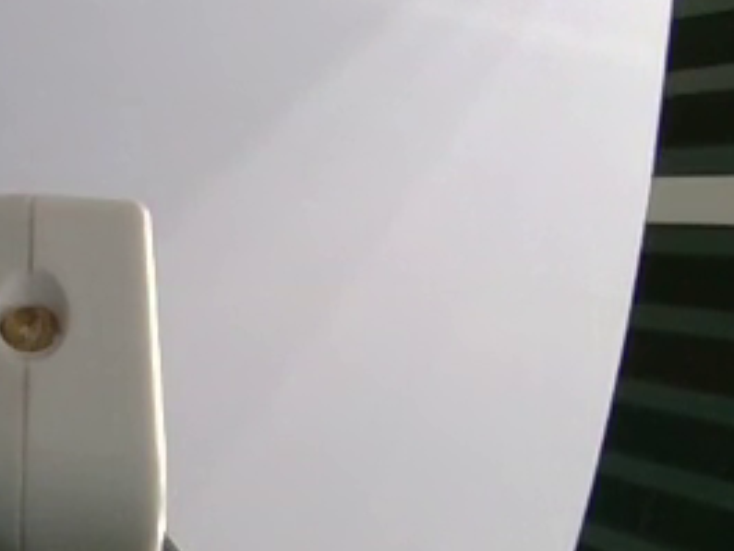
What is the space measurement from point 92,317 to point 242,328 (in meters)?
0.741

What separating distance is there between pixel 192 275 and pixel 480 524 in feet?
1.002

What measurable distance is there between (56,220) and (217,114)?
723 millimetres

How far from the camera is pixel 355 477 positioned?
2.908 ft

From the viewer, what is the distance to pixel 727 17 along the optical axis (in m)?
2.652

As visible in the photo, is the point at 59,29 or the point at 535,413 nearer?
the point at 59,29

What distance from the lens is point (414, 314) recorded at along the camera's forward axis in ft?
2.946

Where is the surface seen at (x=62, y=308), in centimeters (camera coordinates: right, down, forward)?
(-2.5, 0.2, 9.6)

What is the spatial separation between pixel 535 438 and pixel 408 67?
295mm

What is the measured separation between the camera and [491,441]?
939 millimetres

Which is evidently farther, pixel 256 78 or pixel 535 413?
pixel 535 413

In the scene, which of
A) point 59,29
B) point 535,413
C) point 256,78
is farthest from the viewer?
point 535,413

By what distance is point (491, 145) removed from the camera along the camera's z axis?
91.7 centimetres

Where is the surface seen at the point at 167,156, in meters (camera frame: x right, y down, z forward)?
(-0.131, -0.079, 0.797)

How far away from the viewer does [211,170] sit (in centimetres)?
81.3

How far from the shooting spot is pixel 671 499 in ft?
8.424

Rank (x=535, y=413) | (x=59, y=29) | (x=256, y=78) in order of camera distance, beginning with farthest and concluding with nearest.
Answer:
(x=535, y=413), (x=256, y=78), (x=59, y=29)

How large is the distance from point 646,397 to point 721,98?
1.993 ft

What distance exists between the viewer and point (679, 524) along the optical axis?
2.540 meters

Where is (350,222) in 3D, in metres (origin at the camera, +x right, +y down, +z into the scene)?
(-0.015, -0.036, 0.867)

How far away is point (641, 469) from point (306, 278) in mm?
1920

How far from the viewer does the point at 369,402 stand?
2.909 ft
